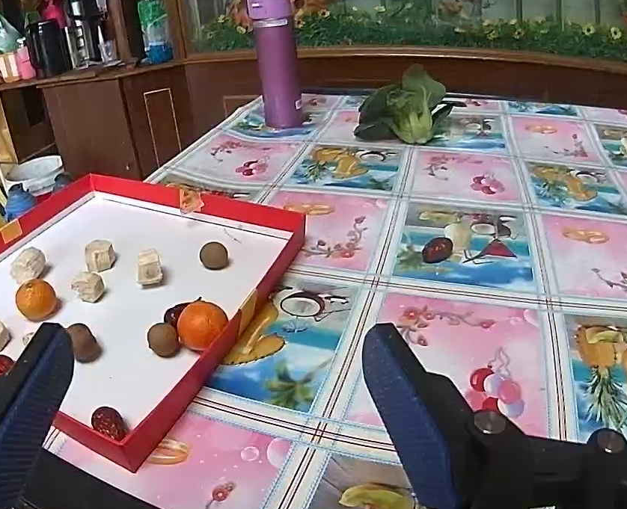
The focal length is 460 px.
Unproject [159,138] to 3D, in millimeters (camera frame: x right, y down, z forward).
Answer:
(-566, -431, 1606)

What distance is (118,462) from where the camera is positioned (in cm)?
21.7

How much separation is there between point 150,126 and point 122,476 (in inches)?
61.29

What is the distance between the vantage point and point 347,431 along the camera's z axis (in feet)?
0.81

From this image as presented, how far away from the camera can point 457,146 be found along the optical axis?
23.52 inches

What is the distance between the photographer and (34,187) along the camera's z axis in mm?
1648

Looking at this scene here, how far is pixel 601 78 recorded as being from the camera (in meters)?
1.18

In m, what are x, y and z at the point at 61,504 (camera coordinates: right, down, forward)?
(-0.123, 0.137, 0.191)

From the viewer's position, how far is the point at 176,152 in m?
1.66

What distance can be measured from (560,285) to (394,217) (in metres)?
0.17

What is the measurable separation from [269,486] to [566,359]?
0.21 m

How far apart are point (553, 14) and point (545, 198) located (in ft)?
3.86

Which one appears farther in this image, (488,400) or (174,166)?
(174,166)

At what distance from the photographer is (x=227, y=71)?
58.25 inches

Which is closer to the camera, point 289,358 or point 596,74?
point 289,358

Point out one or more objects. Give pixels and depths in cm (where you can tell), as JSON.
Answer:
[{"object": "red-walled tray", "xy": [268, 268]}, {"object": "leafy green vegetable", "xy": [403, 108], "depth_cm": 57.5}, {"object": "table", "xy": [598, 268], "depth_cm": 35.6}, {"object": "purple flask", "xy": [277, 59], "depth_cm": 63.7}]

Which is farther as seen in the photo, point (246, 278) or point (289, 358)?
point (246, 278)

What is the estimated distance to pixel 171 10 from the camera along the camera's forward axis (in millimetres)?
1399
